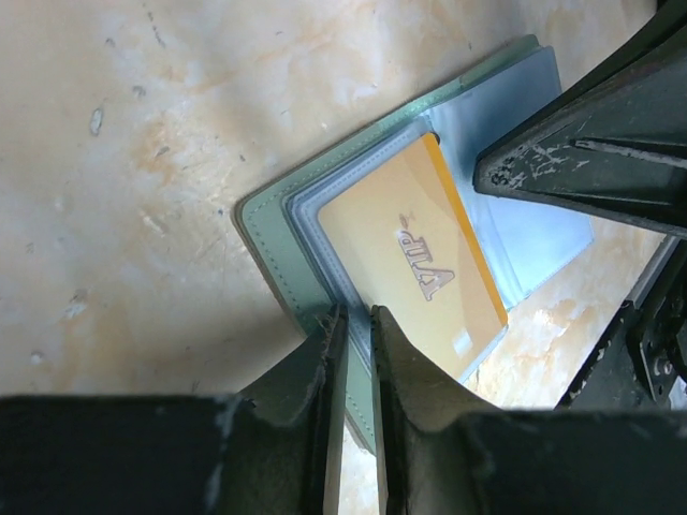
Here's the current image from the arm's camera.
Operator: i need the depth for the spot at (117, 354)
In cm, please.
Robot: 11.7 centimetres, roughly.
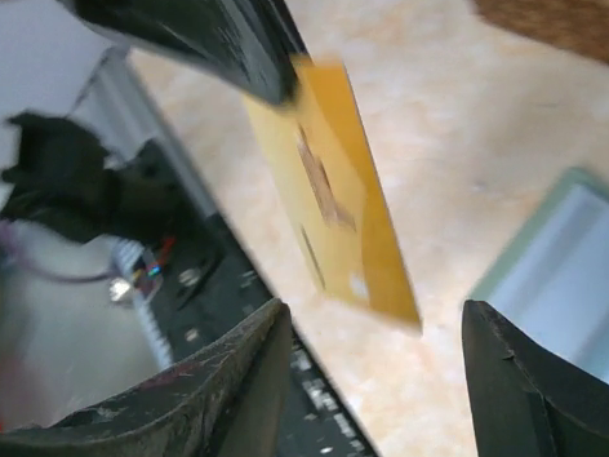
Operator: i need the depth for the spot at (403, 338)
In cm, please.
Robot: 35.2 centimetres, roughly.
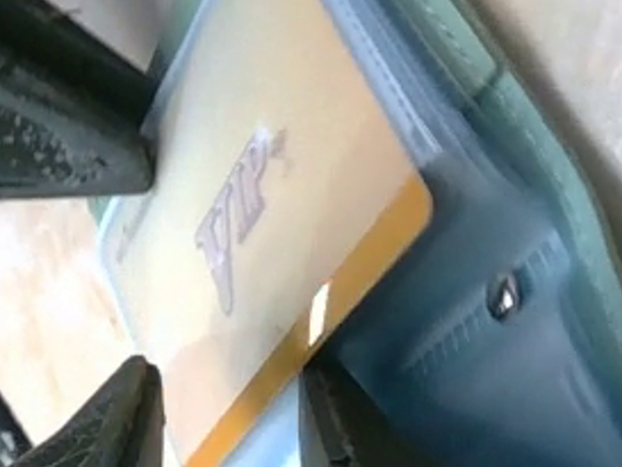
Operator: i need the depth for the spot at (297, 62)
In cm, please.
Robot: 13.6 centimetres, roughly.
